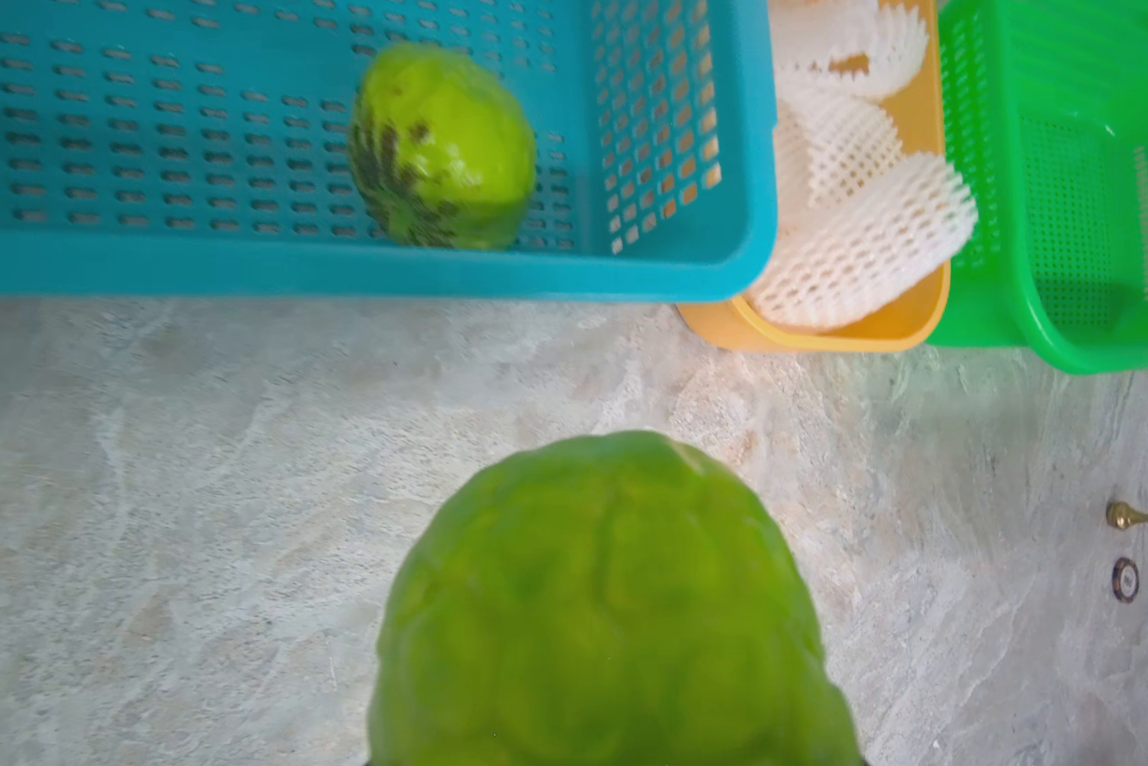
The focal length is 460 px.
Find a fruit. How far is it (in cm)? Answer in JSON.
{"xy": [440, 148], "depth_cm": 16.2}
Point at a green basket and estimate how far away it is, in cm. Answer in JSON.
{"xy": [1120, 114], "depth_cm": 41.5}
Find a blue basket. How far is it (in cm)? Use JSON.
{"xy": [165, 177], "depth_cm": 18.8}
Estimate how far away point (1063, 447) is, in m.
0.407
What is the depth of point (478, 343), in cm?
23.0
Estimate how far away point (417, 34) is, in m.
0.223
